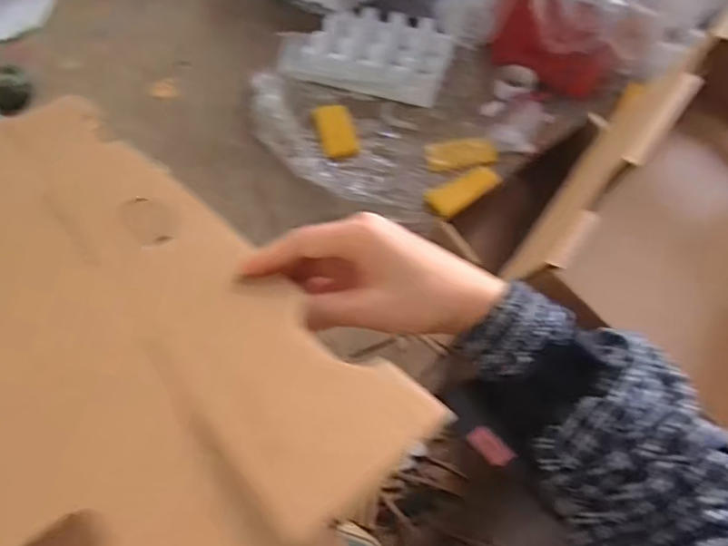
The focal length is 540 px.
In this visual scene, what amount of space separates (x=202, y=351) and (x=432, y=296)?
139 millimetres

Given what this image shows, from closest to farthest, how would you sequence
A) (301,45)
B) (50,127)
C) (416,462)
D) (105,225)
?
(105,225)
(50,127)
(416,462)
(301,45)

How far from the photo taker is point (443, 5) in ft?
4.176

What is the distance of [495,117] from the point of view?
118.2 centimetres

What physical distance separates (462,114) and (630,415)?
100.0cm

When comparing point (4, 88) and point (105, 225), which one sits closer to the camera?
point (105, 225)

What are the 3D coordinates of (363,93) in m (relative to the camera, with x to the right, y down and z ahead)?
(-0.001, -0.403, 1.225)

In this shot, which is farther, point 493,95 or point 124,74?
point 124,74

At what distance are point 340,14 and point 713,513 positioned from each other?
1.318 metres

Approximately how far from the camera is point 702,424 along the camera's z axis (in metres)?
0.265

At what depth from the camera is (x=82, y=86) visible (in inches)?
53.11

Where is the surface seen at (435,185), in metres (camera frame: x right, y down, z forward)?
(0.140, -0.172, 1.070)

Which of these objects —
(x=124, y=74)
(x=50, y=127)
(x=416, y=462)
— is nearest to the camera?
(x=50, y=127)

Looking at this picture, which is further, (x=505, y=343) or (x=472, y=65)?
(x=472, y=65)

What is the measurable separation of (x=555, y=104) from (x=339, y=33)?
531 mm

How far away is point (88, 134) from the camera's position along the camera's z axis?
1.842 ft

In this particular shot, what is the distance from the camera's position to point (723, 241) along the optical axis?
0.520 m

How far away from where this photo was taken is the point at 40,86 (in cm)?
132.0

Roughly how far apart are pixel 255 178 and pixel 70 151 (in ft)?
1.889

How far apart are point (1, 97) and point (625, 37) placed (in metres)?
1.366

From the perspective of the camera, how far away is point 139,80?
4.580 feet

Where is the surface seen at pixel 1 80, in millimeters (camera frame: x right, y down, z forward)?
(-839, -446, 1259)

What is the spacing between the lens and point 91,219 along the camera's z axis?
1.377 ft
